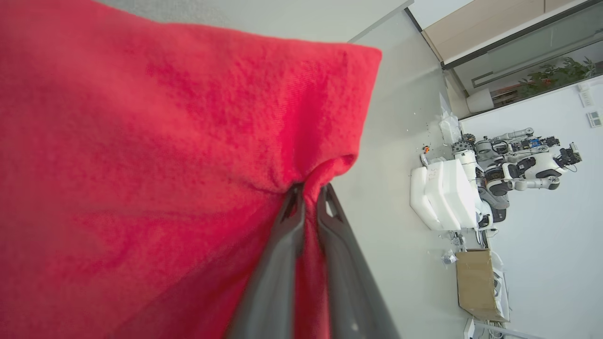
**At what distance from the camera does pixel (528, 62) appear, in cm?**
316.9 cm.

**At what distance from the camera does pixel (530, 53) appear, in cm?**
308.5 cm.

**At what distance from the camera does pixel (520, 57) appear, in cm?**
316.6 cm.

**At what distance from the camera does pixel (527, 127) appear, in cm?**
261.5 cm.

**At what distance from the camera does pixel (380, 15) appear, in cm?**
63.1 cm.

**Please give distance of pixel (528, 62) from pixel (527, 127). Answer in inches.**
My estimate is 52.2 in.

